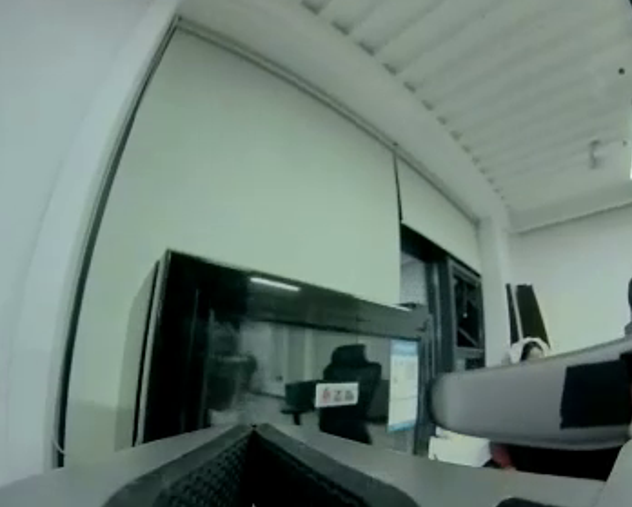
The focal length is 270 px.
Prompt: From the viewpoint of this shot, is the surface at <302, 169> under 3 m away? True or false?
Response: True

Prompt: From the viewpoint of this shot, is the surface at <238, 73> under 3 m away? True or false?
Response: True

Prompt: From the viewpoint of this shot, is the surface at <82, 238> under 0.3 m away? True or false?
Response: False

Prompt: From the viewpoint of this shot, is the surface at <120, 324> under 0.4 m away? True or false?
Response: False

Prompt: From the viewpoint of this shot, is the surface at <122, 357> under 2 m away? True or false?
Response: True

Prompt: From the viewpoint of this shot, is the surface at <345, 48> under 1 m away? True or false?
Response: False

